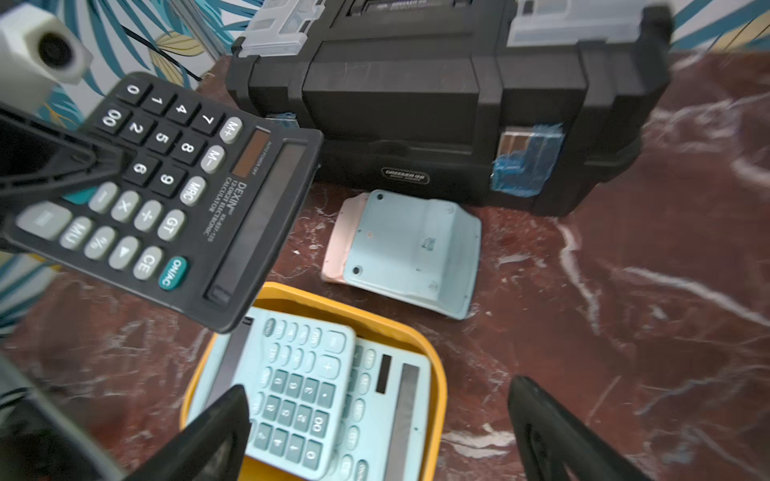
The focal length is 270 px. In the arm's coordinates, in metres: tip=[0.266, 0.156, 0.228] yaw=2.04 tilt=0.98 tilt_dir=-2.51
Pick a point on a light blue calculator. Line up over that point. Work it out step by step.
Light blue calculator: pixel (346, 419)
Spot straight below the gripper: (425, 394)
Gap right in the picture ≈ -0.077 m
Gap up in the picture ≈ -0.021 m
Picture right, in the arm's axes = (cos(yaw), sin(yaw)) = (cos(2.04), sin(2.04)) = (-0.452, 0.892)
Picture up, in the arm's axes = (-sin(yaw), cos(yaw)) = (-0.892, -0.452)
Move = gap right × picture right + gap up × picture up = -0.077 × (-0.452, 0.892) + (-0.021) × (-0.892, -0.452) = (0.054, -0.059) m
New position = tip + move = (0.266, 0.156) + (0.054, -0.059) = (0.320, 0.097) m
Distance to move = √(0.054² + (-0.059)²) = 0.080 m
Lined up before the move (within 0.02 m)? 0.080 ≥ 0.02, so no
